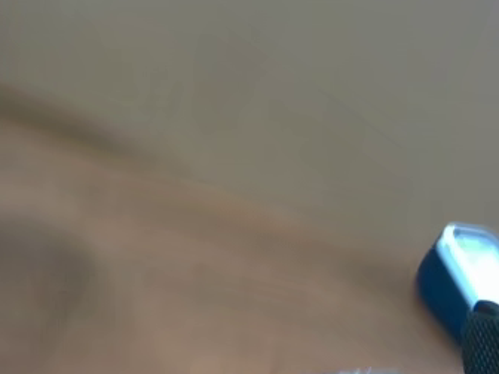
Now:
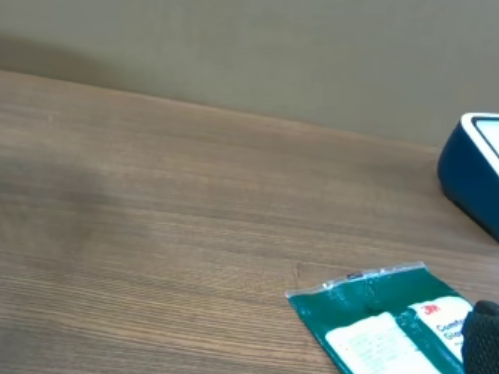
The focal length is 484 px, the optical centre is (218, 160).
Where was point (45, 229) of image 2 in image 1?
[32, 298]
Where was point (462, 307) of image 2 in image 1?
out of view
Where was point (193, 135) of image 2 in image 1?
[185, 218]
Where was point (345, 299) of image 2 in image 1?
out of view
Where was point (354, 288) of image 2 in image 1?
out of view
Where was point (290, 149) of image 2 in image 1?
[276, 241]
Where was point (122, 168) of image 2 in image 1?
[114, 243]
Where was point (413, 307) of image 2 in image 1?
out of view
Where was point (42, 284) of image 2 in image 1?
[23, 354]
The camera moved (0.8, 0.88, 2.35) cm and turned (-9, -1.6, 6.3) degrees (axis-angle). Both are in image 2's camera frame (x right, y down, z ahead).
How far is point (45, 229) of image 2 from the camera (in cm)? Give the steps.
In image 1: (32, 298)
Lens distortion: small
With the camera's turn undone = (32, 298) rotated by (9, 1.6, -6.3) degrees = (65, 236)
Parallax in x = 65 − 45 = 20 px
Pixels from centre = 65 − 218 = -153 px
Depth = (focal length × move right − pixels from centre × move ahead) ÷ parallax = (484 × 0.8 − (-153) × 2.35) ÷ 20 = (387.2 − (-359.55)) ÷ 20 = 746.75 ÷ 20 = 37.3 cm
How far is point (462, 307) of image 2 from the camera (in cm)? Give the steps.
In image 1: out of view, so can't triangulate
Estimated depth ≈ 34.9 cm
